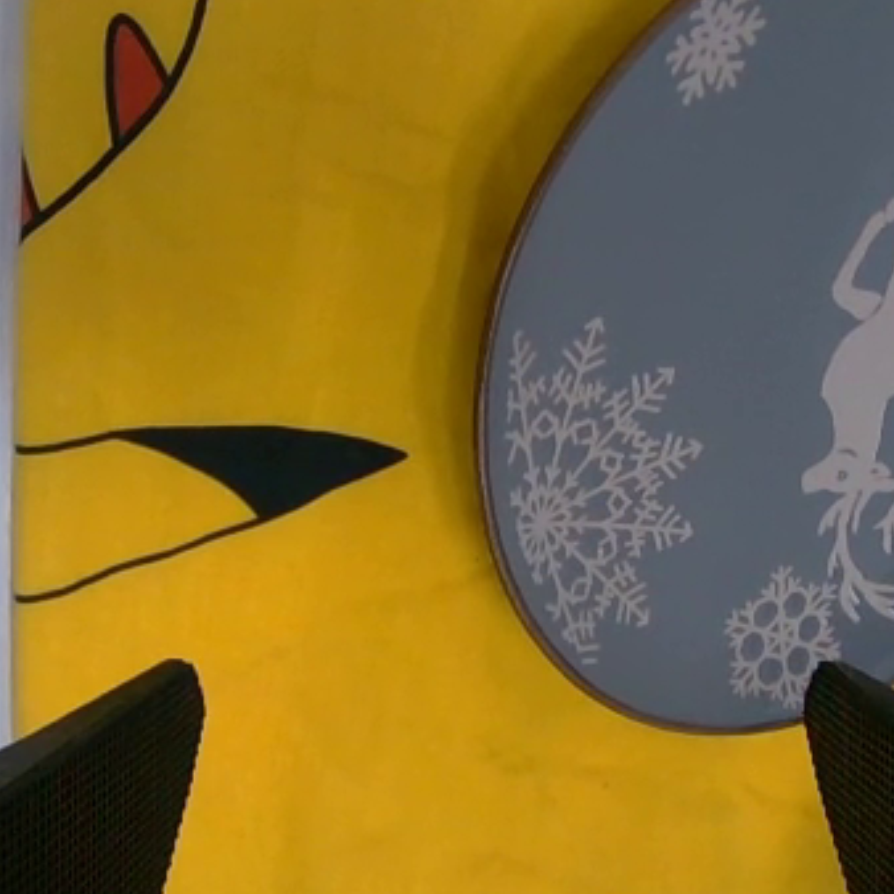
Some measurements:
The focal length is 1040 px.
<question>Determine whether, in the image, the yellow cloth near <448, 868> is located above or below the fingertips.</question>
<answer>below</answer>
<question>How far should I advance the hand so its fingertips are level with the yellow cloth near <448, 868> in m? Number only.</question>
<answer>0.043</answer>
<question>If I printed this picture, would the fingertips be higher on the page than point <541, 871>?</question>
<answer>yes</answer>
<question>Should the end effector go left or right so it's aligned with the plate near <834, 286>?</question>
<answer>right</answer>
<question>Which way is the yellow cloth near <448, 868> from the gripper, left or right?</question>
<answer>left</answer>
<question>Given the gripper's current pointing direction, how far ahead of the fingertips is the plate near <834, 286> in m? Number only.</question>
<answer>0.139</answer>
